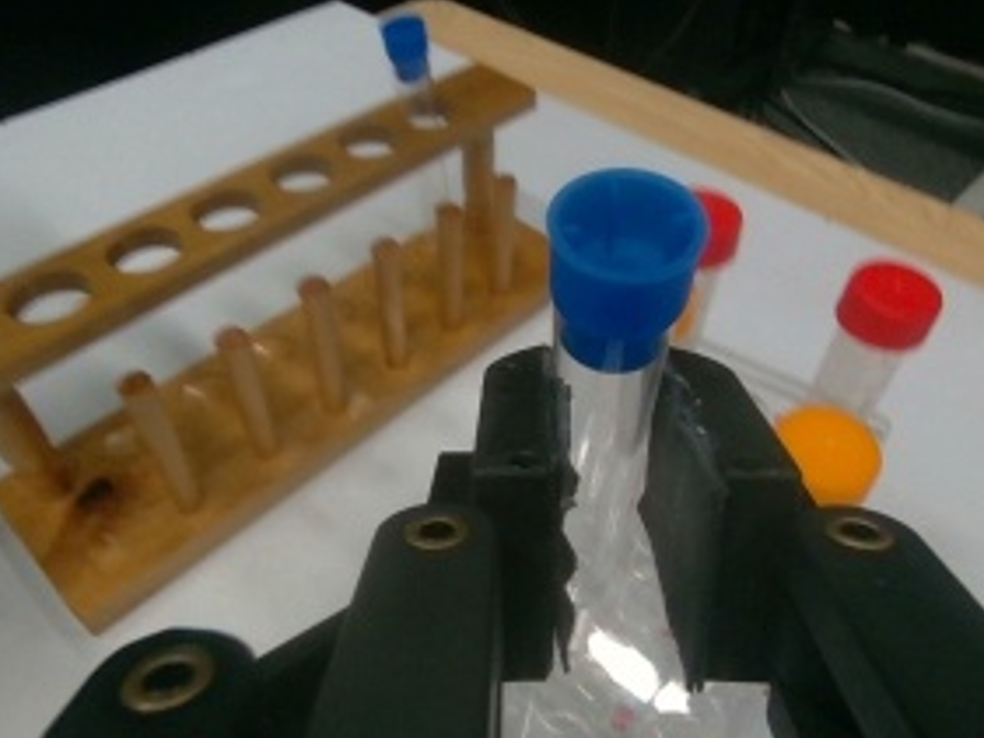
How much does the blue cap at column 628, row 260 measure along its longest side in millimetres? Return JSON.
=> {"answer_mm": 19}
Could you estimate how far the blue cap at column 628, row 260 is from the camera in millimetres? Return JSON.
=> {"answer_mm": 68}
